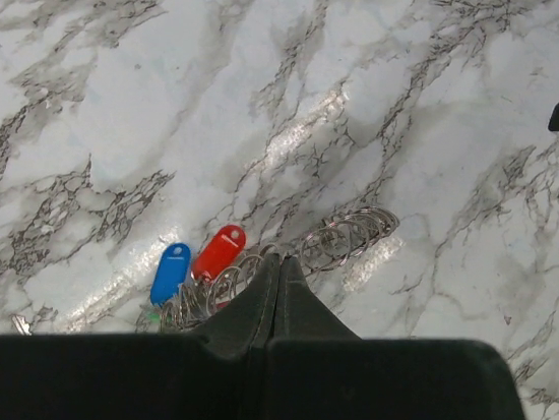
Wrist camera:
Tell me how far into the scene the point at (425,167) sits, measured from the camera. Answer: 12.7 inches.
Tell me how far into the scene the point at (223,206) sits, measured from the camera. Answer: 11.7 inches.
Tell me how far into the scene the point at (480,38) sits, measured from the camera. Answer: 13.2 inches.
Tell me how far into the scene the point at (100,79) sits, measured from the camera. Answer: 11.4 inches.
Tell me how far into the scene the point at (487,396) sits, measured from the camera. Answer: 1.2 inches.
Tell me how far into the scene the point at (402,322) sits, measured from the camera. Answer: 12.4 inches.
